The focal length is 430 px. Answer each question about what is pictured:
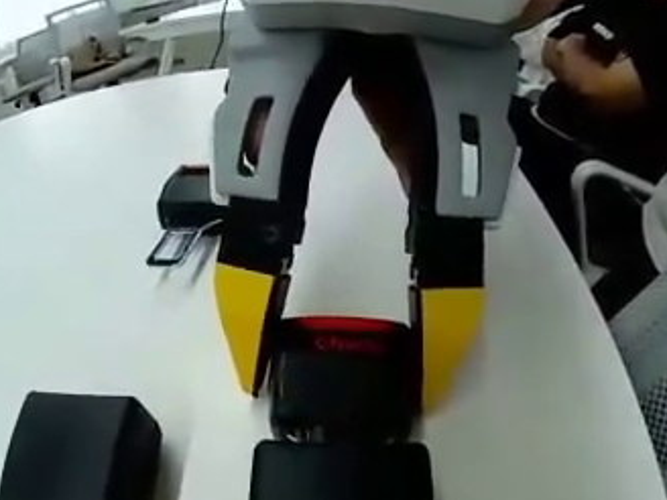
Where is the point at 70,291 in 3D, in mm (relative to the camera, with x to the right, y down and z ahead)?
(-142, 14, 203)

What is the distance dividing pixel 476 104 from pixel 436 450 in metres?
0.119

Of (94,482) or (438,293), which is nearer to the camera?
(94,482)

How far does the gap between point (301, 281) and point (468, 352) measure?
85 mm

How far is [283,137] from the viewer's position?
14.1 centimetres

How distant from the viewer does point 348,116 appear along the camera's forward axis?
39.7 cm

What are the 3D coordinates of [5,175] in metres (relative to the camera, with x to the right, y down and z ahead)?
(-0.334, -0.104, 0.353)

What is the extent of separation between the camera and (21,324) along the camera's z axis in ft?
0.603

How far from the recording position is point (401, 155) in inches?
6.65

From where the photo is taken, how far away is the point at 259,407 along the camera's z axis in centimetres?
15.1

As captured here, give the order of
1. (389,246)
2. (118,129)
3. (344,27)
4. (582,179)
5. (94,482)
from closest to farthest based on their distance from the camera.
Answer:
1. (94,482)
2. (344,27)
3. (389,246)
4. (118,129)
5. (582,179)

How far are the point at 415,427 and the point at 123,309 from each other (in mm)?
145

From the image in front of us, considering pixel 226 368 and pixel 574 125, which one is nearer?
pixel 226 368

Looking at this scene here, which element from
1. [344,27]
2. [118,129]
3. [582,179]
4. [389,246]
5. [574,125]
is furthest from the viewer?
[574,125]

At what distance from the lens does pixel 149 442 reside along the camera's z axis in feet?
0.403

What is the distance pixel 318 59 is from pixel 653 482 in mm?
206

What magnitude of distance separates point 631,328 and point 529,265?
0.221 feet

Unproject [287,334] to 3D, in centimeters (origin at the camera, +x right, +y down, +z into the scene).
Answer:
(-1.6, 2.9, 14.9)

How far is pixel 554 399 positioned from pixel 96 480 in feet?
0.570

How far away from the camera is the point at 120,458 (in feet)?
0.353

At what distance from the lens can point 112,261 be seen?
0.222m

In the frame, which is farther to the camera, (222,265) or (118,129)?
(118,129)

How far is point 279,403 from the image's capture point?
0.131 m
